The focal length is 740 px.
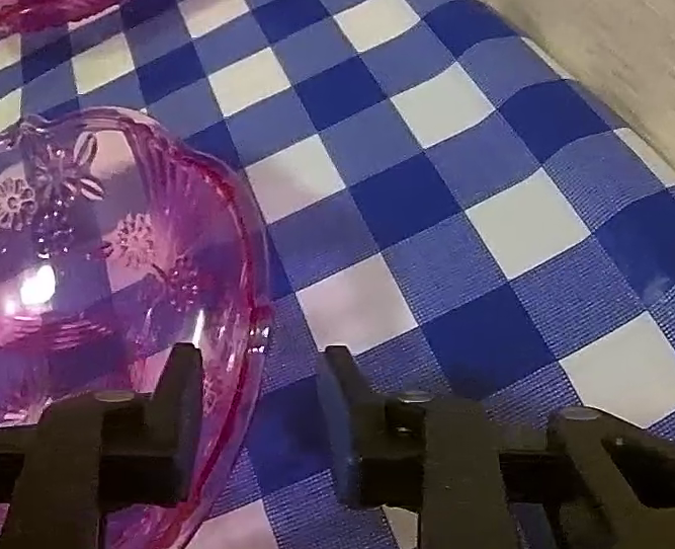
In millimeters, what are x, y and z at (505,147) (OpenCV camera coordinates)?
(53, -39, 231)

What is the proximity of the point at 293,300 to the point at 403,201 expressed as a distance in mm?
45

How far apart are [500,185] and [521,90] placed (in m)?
0.039

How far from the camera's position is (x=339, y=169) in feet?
0.802

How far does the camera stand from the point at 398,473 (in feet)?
0.302

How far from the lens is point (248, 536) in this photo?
0.186 meters

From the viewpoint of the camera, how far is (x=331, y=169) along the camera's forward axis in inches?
9.67

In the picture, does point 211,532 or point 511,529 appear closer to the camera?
point 511,529

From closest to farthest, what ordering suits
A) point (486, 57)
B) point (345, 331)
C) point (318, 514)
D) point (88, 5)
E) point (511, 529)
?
point (511, 529) < point (318, 514) < point (345, 331) < point (486, 57) < point (88, 5)

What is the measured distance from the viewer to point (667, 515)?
0.069 m

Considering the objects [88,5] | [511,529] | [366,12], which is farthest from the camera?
[88,5]

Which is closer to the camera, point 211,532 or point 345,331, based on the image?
point 211,532

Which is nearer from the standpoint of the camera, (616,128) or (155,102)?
(616,128)

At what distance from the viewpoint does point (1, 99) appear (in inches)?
12.70

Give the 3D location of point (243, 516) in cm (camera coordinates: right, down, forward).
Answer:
(-2.3, 6.3, 18.9)

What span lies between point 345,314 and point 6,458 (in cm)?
14.0

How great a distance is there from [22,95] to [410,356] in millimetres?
225

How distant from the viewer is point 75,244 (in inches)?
10.08

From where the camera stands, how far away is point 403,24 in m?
0.274

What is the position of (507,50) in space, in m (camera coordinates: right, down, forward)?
(0.060, -0.076, 0.250)

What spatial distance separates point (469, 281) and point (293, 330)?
52 mm

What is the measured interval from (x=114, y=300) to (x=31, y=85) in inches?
5.67

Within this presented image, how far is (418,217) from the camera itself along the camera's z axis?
226mm
